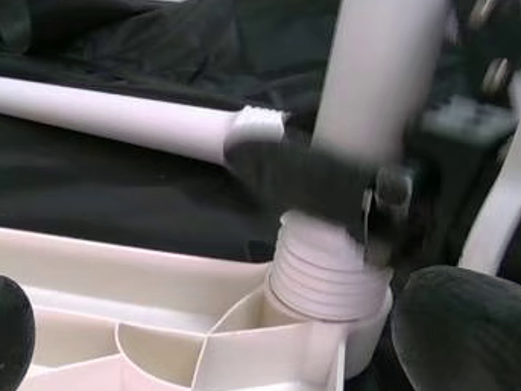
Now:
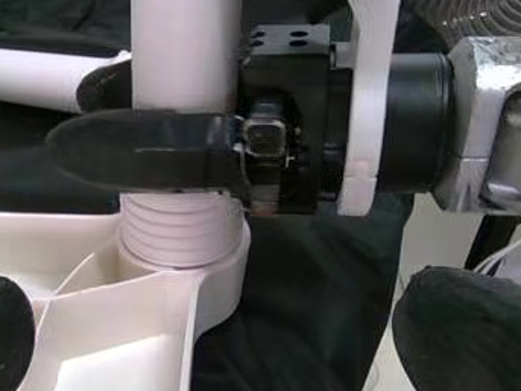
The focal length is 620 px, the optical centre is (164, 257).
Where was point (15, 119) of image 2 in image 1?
[139, 159]
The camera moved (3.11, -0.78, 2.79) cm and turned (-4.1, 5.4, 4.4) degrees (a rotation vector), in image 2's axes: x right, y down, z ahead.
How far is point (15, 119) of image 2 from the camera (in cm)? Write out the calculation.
Same point in image 1: (139, 159)
Lens distortion: small
Corrected for the turn = (139, 159) rotated by (4.1, -5.4, -4.4) degrees = (70, 116)
Disparity in x = 70 - 15 = 55 px
Pixels from centre = 70 - 164 = -94 px
Depth = (focal length × move right - pixels from centre × move ahead) / disparity = (620 × 3.11 - (-94) × 2.79) / 55 = (1928.2 - (-262.26)) / 55 = 2190.46 / 55 = 39.8 cm
